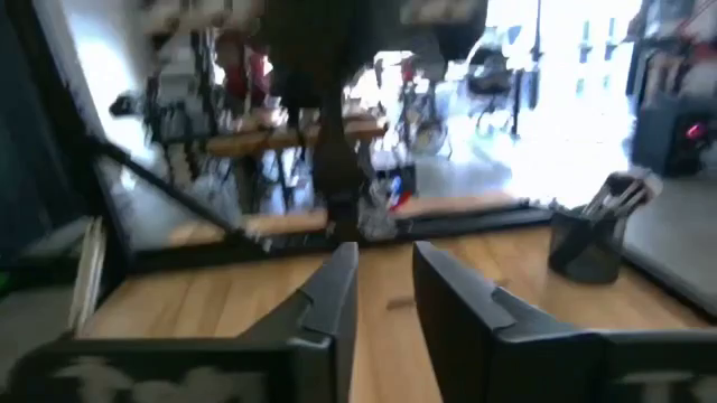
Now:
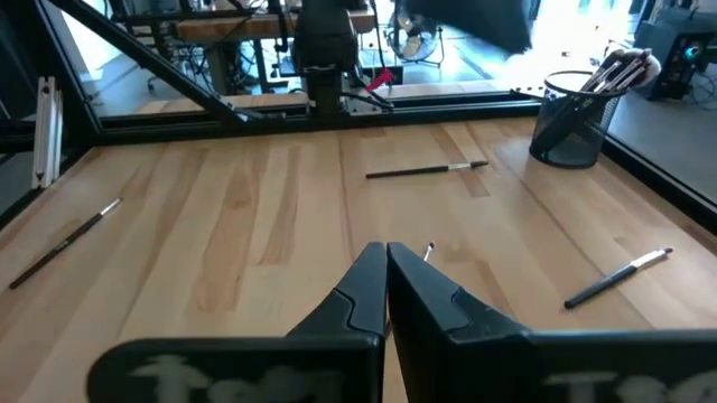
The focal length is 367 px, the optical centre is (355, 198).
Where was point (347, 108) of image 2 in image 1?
[364, 233]
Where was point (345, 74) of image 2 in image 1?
[360, 199]
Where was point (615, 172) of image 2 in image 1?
[639, 287]
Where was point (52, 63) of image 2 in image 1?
[100, 209]
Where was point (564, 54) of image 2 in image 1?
[568, 141]
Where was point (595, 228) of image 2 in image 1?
hidden
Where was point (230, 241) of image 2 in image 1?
hidden
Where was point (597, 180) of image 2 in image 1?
[621, 297]
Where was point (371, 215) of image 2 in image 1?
[395, 348]
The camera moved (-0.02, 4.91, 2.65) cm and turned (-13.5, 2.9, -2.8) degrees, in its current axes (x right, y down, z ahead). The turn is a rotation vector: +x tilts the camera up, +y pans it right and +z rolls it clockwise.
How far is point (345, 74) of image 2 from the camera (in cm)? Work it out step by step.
Match in image 1: (360, 199)
Lens distortion: small
With the camera's turn undone = (360, 199) rotated by (13.5, -2.9, 2.8) degrees = (343, 111)
Shift in y = 111 - 74 = 37 px
Pixels from centre = 111 - 198 = -87 px
Depth = (focal length · move down - pixels from centre · move ahead) / shift = (367 · 4.91 - (-87) · 2.65) / 37 = (1801.97 - (-230.55)) / 37 = 2032.52 / 37 = 54.9 cm
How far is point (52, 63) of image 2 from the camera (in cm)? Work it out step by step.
Match in image 1: (100, 209)
Lens distortion: small
With the camera's turn undone = (100, 209) rotated by (13.5, -2.9, 2.8) degrees = (66, 106)
Shift in y = 106 - 63 = 43 px
Pixels from centre = 106 - 198 = -92 px
Depth = (focal length · move down - pixels from centre · move ahead) / shift = (367 · 4.91 - (-92) · 2.65) / 43 = (1801.97 - (-243.8)) / 43 = 2045.77 / 43 = 47.6 cm
